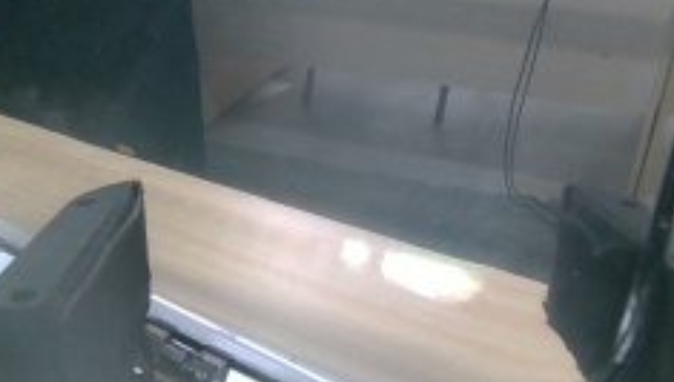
<question>Tell me the distance from the viewpoint to the hinges @ (x=176, y=371).</question>
<answer>8.4 centimeters.</answer>
<question>Is the surface at (x=162, y=4) at a shallower depth than the surface at (x=629, y=202)? Answer yes or no.</question>
<answer>No.</answer>
<question>the depth at the surface at (x=90, y=377)?</question>
<answer>7.3 centimeters.</answer>
<question>What's the extra depth of the surface at (x=210, y=380) beyond the surface at (x=87, y=262)?</question>
<answer>2.3 centimeters.</answer>
<question>From this vantage point, how far off is the surface at (x=623, y=234)?</question>
<answer>8.1 centimeters.</answer>
<question>How much distance separates the camera from the surface at (x=12, y=56)?</question>
<answer>17.9 centimeters.</answer>
